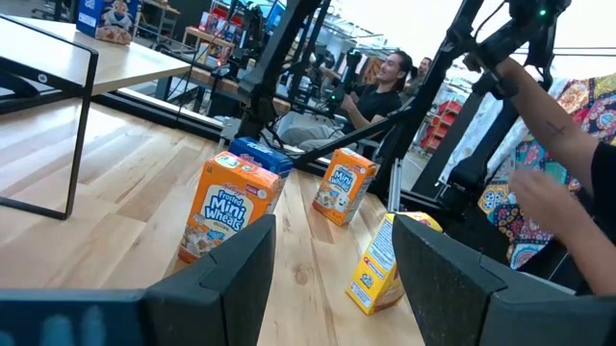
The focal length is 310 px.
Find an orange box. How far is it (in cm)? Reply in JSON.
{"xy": [351, 169], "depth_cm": 55.3}
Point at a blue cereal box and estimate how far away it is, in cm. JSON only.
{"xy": [246, 148], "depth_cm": 38.3}
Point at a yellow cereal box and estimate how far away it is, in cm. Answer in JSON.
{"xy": [375, 289], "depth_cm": 37.0}
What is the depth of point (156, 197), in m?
0.43
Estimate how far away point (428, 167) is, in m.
3.47
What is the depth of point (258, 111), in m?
0.71
